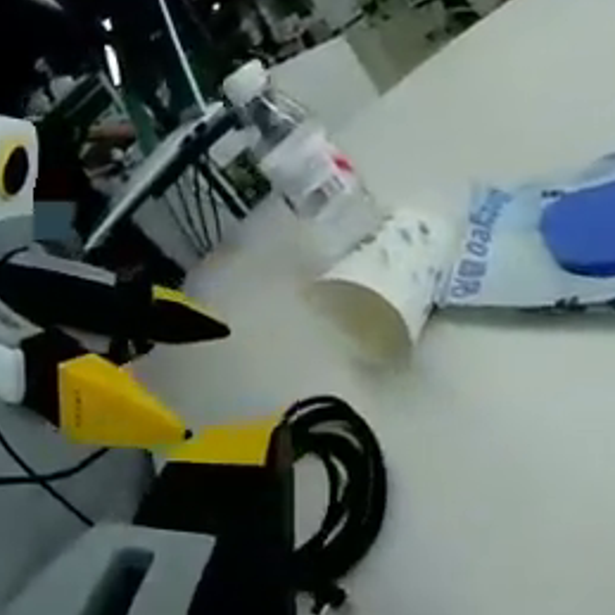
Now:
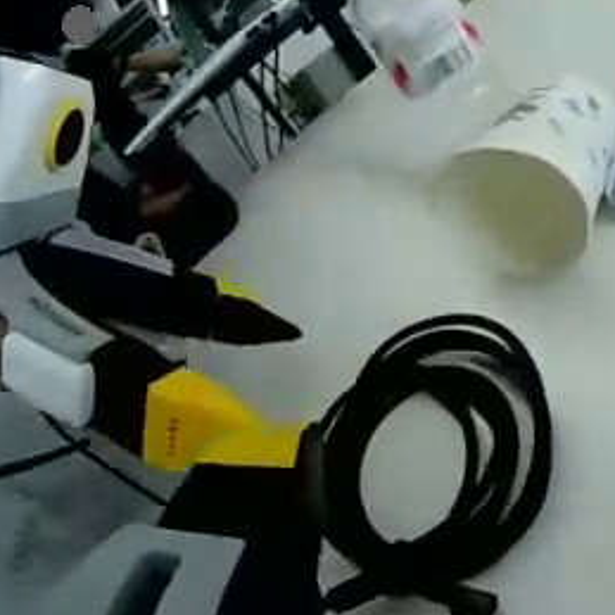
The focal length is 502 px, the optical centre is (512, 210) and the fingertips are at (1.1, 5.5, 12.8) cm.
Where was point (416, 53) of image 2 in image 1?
[298, 187]
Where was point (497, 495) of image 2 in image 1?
[352, 519]
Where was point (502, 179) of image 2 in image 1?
[346, 299]
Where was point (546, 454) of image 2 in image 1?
[376, 492]
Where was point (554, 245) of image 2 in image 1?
[391, 345]
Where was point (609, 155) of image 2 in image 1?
[435, 271]
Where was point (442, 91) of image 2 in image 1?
[323, 214]
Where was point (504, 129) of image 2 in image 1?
[350, 259]
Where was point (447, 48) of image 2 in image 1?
[322, 182]
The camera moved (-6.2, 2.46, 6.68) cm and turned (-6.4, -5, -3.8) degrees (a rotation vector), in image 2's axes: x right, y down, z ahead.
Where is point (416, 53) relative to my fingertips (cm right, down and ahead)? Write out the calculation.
Same point in image 1: (298, 187)
Lens distortion: too large to triangulate
Depth ≈ 25.6 cm
Right of the camera ≈ -5.1 cm
Down from the camera ≈ -8.4 cm
Offset = (right, down, depth) - fingertips = (-5.1, -8.4, 25.6) - (1.1, 5.5, 12.8) = (-6.2, -13.9, 12.8) cm
Is that point where the fingertips would close? no
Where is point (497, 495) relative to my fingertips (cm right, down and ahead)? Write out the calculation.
Same point in image 1: (352, 519)
Lens distortion: too large to triangulate
Depth ≈ 14.3 cm
Right of the camera ≈ -0.5 cm
Down from the camera ≈ 9.2 cm
Offset = (right, down, depth) - fingertips = (-0.5, 9.2, 14.3) - (1.1, 5.5, 12.8) = (-1.6, 3.7, 1.5) cm
Is that point where the fingertips would close? no
